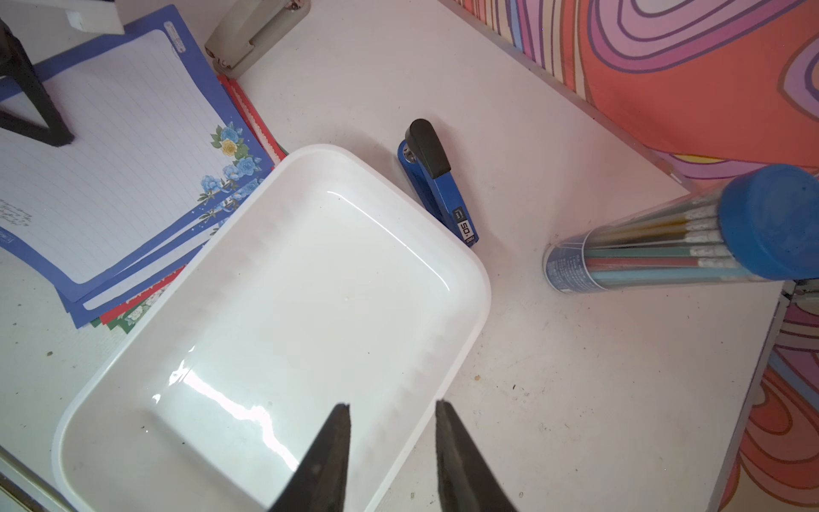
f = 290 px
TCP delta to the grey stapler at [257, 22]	6.8 inches to the left; 6.7 inches up; 14.6 inches forward
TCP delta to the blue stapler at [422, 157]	1.1 inches to the right; 1.4 inches up; 10.7 inches forward
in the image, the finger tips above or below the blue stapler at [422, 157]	below
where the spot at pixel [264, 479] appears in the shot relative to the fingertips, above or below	below
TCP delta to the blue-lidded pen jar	8.3 inches to the right; 0.4 inches up; 4.5 inches forward
